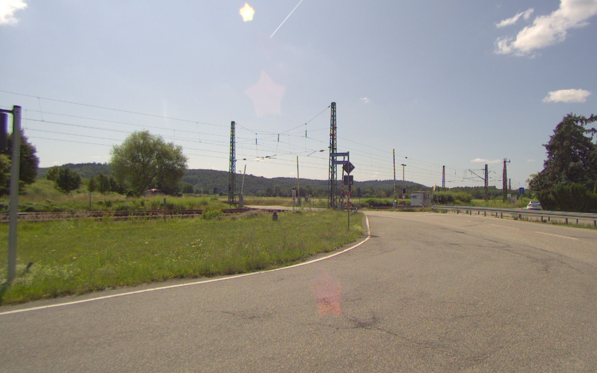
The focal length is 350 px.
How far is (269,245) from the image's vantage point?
31.8 feet

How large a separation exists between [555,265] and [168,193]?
151 feet

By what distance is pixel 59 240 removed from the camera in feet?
40.4

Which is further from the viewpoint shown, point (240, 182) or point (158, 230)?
point (240, 182)

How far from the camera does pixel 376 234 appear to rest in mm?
13528

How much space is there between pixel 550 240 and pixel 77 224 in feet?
72.0

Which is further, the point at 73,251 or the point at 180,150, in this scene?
the point at 180,150

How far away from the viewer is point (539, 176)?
119 ft

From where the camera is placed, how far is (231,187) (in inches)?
1925

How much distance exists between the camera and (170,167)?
65.6 m

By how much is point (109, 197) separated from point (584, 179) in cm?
4691

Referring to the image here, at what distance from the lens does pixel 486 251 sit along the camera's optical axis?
30.7 feet

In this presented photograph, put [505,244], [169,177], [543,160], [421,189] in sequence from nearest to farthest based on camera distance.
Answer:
[505,244], [543,160], [421,189], [169,177]

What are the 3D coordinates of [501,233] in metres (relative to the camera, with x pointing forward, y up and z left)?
(14.36, -1.87, -8.38)

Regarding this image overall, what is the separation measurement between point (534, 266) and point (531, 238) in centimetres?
634

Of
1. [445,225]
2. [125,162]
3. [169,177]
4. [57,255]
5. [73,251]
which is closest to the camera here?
[57,255]

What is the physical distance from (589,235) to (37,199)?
41.7 metres

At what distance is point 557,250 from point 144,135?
6274cm

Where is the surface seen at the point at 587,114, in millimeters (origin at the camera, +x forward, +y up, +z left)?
(35891, 7150, -30042)

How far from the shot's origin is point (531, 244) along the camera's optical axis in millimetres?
11294

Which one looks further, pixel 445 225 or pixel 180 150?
pixel 180 150

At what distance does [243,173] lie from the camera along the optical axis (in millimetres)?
48278

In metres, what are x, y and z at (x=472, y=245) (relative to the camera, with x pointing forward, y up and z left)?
(10.62, -1.72, -5.30)
